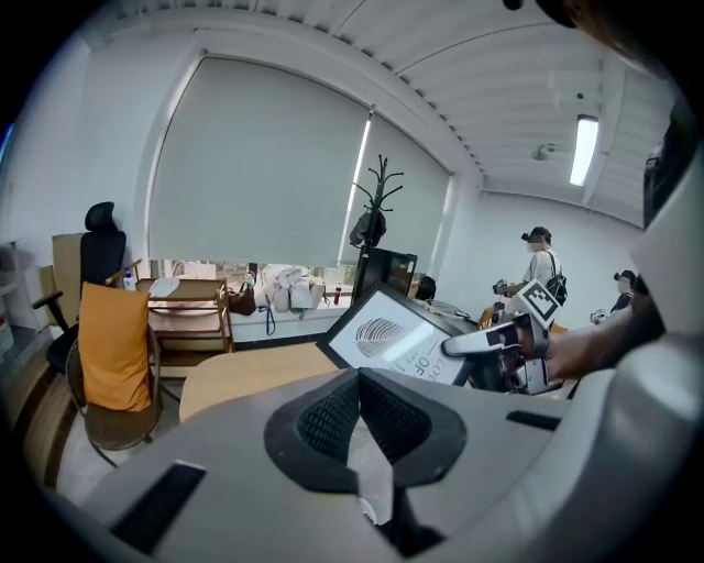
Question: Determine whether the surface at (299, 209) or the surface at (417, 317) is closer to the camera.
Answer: surface at (417, 317)

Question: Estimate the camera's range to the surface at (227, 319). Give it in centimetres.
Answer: 105

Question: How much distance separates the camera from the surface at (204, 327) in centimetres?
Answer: 80

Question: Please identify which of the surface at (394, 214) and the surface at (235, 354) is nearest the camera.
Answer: surface at (235, 354)

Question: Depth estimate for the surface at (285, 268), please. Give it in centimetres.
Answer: 136

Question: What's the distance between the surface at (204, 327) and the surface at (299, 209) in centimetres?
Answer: 117

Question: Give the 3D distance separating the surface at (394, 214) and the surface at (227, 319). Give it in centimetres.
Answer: 200

